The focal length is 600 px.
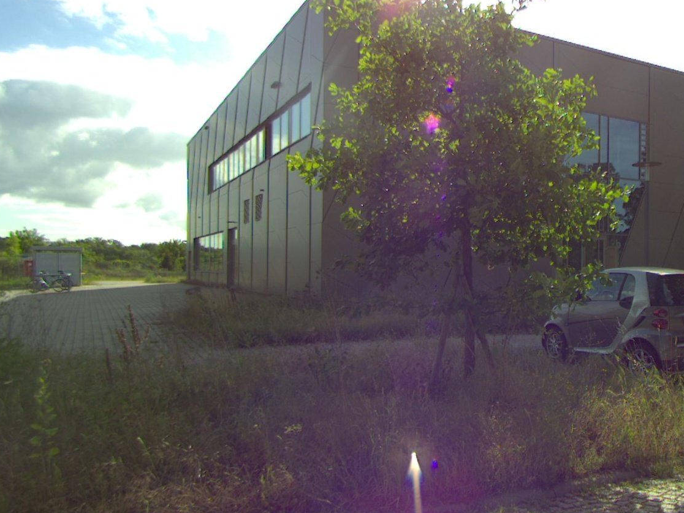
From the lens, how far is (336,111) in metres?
6.57

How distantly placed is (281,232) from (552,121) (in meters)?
17.7

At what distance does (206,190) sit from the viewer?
125ft

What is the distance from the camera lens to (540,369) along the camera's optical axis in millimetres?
7596

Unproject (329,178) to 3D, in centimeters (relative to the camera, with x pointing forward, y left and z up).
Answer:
(729, 13, 89)

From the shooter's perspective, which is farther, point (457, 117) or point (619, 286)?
point (619, 286)

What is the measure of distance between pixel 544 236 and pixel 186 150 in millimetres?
43158

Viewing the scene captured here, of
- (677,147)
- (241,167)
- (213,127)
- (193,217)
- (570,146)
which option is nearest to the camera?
(570,146)

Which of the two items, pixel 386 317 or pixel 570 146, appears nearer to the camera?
pixel 570 146

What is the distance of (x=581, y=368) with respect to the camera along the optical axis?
7.17m

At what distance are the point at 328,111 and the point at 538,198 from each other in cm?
237

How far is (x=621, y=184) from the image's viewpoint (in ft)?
20.1

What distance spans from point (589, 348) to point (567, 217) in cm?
181

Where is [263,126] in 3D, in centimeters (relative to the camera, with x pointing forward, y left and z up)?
(2696, 328, 538)

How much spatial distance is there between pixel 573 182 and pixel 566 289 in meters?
1.09

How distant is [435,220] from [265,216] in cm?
2005

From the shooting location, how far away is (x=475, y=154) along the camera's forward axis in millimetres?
6053

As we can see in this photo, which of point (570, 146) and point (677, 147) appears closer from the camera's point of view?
point (570, 146)

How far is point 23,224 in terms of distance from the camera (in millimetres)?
85370

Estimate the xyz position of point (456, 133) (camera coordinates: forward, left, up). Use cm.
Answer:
(601, -116, 119)

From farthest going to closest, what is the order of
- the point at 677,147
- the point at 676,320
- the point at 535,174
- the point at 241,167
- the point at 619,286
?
the point at 241,167 > the point at 677,147 > the point at 619,286 > the point at 676,320 > the point at 535,174

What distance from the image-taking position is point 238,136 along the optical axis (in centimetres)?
3113

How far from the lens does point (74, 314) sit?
15.5 metres
